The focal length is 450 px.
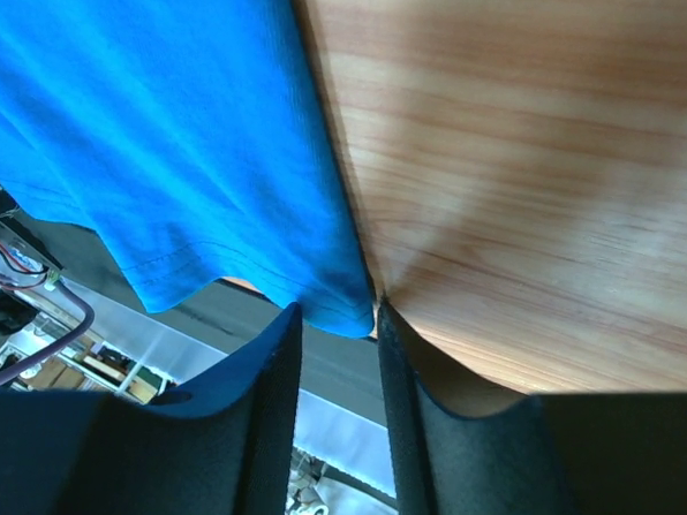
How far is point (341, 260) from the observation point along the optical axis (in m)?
0.120

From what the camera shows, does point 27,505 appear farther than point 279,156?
No

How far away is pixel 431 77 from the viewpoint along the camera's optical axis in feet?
0.230

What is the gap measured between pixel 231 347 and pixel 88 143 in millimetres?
192

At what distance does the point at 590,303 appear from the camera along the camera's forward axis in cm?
9.7

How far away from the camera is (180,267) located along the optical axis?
15.9cm

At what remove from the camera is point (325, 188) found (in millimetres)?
101

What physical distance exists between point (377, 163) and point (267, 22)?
3.4 centimetres

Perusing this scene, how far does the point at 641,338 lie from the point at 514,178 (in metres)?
0.052

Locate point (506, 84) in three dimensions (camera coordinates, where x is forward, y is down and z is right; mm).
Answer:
(65, -26, 24)

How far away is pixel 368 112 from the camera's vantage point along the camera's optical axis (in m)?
0.082

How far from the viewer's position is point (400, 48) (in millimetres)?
69

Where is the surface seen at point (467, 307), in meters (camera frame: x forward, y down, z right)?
(0.124, 0.014, 0.034)

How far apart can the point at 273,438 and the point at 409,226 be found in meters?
0.055

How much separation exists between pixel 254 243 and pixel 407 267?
45 mm

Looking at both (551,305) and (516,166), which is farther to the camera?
(551,305)

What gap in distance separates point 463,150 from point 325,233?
0.044 metres

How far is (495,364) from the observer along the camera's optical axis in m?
0.146

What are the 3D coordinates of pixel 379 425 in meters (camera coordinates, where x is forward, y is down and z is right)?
(0.279, 0.105, 0.023)

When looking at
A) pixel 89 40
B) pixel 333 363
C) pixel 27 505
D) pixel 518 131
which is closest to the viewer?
pixel 27 505

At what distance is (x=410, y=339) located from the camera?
108mm

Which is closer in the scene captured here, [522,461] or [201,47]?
[522,461]

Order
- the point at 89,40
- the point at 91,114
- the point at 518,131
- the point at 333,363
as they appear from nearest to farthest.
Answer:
the point at 518,131 < the point at 89,40 < the point at 91,114 < the point at 333,363
